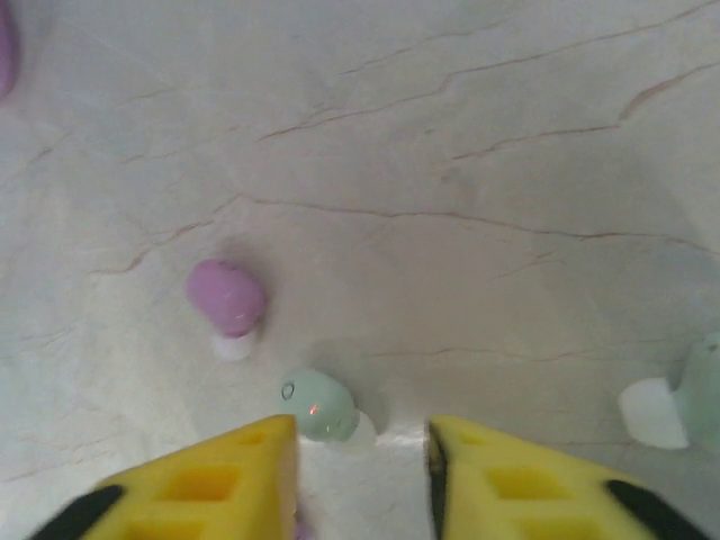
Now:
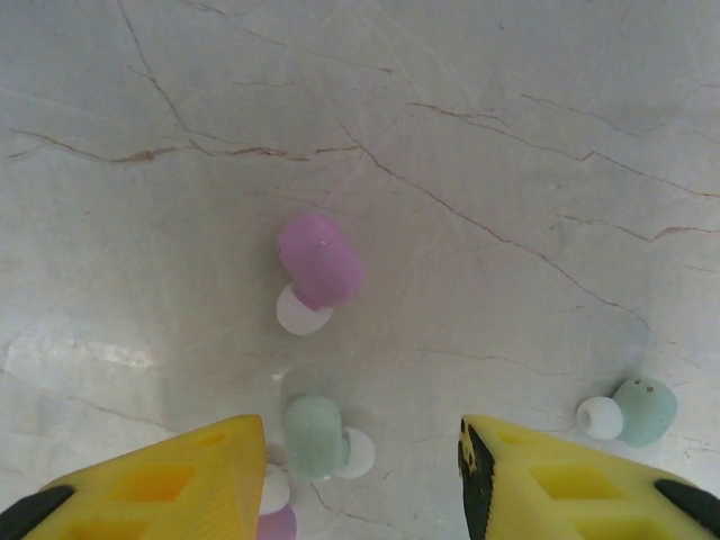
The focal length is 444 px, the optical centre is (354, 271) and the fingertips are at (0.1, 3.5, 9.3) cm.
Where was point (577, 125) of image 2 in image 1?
[414, 61]
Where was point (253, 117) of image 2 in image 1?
[174, 208]
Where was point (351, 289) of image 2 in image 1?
[241, 316]
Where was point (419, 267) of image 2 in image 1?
[323, 274]
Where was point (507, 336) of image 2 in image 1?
[456, 321]
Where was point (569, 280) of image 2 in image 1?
[504, 227]
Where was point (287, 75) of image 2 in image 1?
[179, 172]
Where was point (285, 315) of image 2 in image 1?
[218, 347]
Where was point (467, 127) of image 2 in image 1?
[308, 132]
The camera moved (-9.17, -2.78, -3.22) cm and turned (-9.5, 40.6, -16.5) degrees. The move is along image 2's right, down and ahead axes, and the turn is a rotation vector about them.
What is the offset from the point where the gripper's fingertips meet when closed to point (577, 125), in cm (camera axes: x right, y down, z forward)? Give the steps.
Match in image 1: (414, 61)
Lens distortion: small
With the camera's turn undone = (414, 61) rotated by (9.5, -40.6, 16.5) degrees = (152, -93)
Parallax in x = 152 - 577 = -425 px
Pixels from centre = 152 - 354 = -202 px
Depth = (focal length · move right - pixels from centre · move ahead) / parallax = (444 · (-9.17) - (-202) · (-3.22)) / (-425) = (-4071.48 - 650.44) / (-425) = -4721.92 / (-425) = 11.1 cm
Right of the camera = (x - centre x) · depth / focal length = (577 - 354) · 11.1 / 444 = 5.6 cm
Down from the camera = (y - centre y) · depth / focal length = (125 - 271) · 11.1 / 444 = -3.6 cm
Offset = (right, down, depth) - fingertips = (5.6, -3.6, 11.1) - (0.1, 3.5, 9.3) = (5.5, -7.1, 1.8) cm
Between the fingers? no
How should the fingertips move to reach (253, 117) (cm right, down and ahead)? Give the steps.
Match in image 1: (174, 208)
Lens distortion: small
With the camera's turn undone = (174, 208) rotated by (9.5, -40.6, 16.5) degrees = (-457, -164)
Parallax in x = -457 - 253 = -710 px
Pixels from centre = -457 - 354 = -811 px
Depth = (focal length · move right - pixels from centre · move ahead) / parallax = (444 · (-9.17) - (-811) · (-3.22)) / (-710) = (-4071.48 - 2611.42) / (-710) = -6682.9 / (-710) = 9.4 cm
Right of the camera = (x - centre x) · depth / focal length = (253 - 354) · 9.4 / 444 = -2.1 cm
Down from the camera = (y - centre y) · depth / focal length = (117 - 271) · 9.4 / 444 = -3.3 cm
Offset = (right, down, depth) - fingertips = (-2.1, -3.3, 9.4) - (0.1, 3.5, 9.3) = (-2.2, -6.8, 0.1) cm
Between the fingers? no
